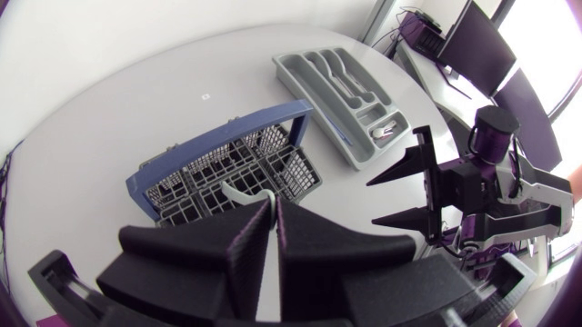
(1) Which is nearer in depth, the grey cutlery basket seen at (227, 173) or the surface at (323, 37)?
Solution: the grey cutlery basket seen at (227, 173)
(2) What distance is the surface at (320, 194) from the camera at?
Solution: 40.1 centimeters
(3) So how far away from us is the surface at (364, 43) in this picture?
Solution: 83.5 centimeters
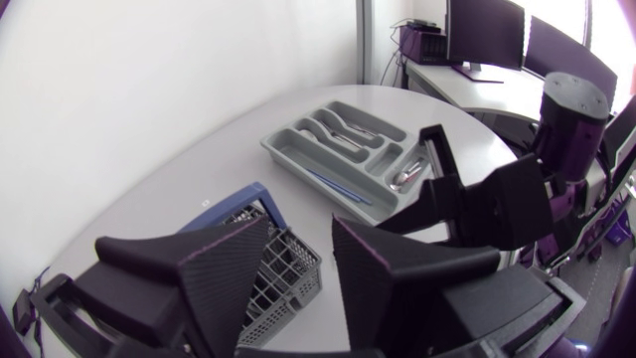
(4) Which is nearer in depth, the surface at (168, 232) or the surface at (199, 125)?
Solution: the surface at (168, 232)
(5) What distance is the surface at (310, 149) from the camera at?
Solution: 54.6 centimeters
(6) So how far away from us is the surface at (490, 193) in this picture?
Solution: 10.5 centimeters
